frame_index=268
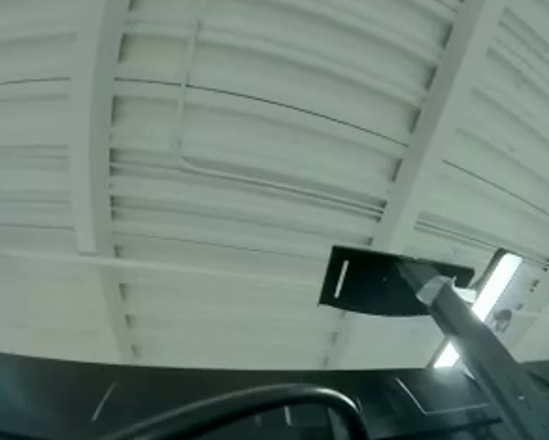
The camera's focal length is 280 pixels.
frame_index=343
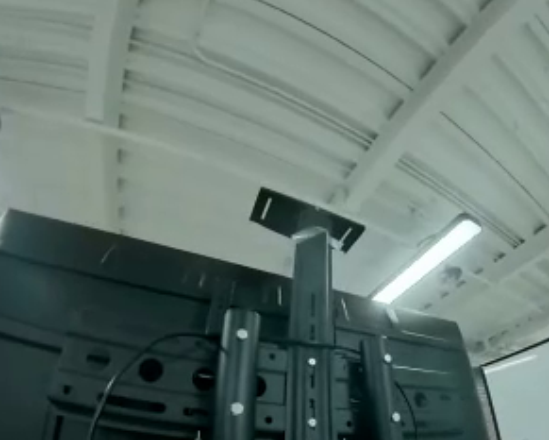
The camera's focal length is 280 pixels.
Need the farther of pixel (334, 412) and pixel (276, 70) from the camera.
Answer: pixel (276, 70)
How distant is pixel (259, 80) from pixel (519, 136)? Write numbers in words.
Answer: one hundred fifty-five centimetres
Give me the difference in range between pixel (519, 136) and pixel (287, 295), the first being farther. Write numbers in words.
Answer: eighty-two centimetres
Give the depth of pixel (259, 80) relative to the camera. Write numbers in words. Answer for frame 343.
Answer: one hundred fifty-three centimetres
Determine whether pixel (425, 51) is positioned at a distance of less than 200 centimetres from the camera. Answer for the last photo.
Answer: yes
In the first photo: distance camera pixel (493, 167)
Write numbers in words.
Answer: one hundred forty-three centimetres
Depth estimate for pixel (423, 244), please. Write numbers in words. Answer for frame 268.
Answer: one hundred sixty-one centimetres
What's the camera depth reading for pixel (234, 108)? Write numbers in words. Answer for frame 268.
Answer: one hundred thirty-five centimetres
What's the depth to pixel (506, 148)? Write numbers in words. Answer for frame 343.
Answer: one hundred forty-eight centimetres
